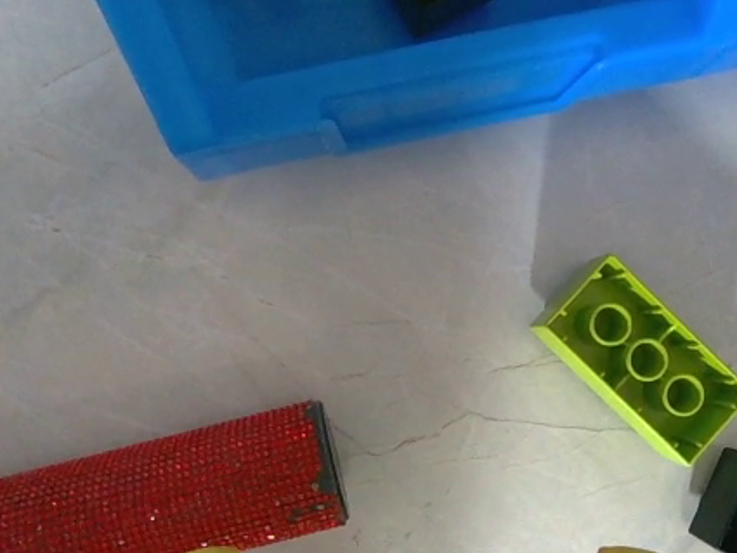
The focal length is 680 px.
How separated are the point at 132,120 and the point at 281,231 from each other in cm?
6.0

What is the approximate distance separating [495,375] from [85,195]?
146 mm

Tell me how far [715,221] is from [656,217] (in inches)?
0.83

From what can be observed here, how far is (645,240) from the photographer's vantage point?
8.98 inches

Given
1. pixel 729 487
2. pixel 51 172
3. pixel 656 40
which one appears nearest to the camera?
pixel 656 40

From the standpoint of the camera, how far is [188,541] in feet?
0.605

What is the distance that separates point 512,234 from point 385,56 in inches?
3.13

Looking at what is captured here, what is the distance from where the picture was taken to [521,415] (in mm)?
223

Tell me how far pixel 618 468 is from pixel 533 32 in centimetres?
14.2

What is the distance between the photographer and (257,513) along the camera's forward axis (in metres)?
0.184

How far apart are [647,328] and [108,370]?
0.174m

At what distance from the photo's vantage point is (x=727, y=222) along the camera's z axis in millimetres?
229

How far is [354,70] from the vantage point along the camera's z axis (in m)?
0.176

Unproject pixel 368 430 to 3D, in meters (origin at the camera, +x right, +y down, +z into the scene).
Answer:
(0.000, 0.051, 0.222)

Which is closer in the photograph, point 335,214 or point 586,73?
point 586,73

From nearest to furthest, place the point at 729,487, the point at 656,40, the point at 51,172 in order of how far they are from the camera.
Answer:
the point at 656,40 < the point at 729,487 < the point at 51,172

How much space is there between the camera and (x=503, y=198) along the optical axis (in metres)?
0.229

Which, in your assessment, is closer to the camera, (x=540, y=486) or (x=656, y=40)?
(x=656, y=40)

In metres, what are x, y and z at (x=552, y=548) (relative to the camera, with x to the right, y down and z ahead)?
(0.062, 0.091, 0.219)

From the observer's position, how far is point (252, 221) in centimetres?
22.8

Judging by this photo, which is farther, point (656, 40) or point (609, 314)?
point (609, 314)

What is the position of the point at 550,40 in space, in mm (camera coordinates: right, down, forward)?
(47, -60, 176)

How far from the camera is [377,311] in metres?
0.226
